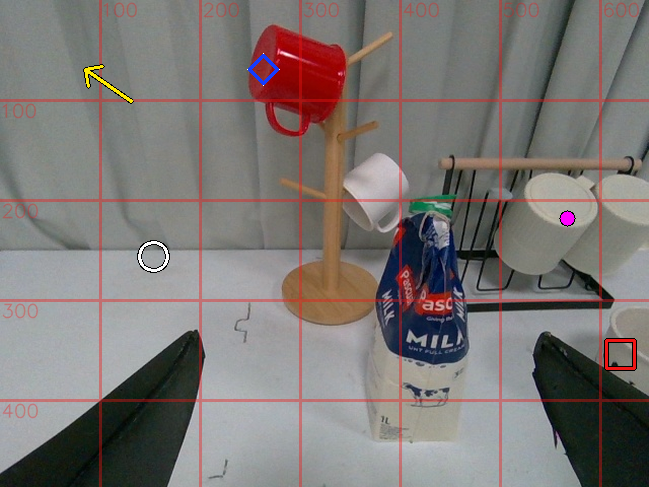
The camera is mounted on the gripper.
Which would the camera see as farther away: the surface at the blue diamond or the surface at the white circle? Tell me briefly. The surface at the white circle is deeper.
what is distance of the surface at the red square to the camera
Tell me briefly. It's about 13.4 in away.
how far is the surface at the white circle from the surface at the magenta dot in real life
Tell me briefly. It's about 21.0 in.
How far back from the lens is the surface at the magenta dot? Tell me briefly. 15.9 in or so.
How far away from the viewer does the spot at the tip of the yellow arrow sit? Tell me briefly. It's 17.9 in away.
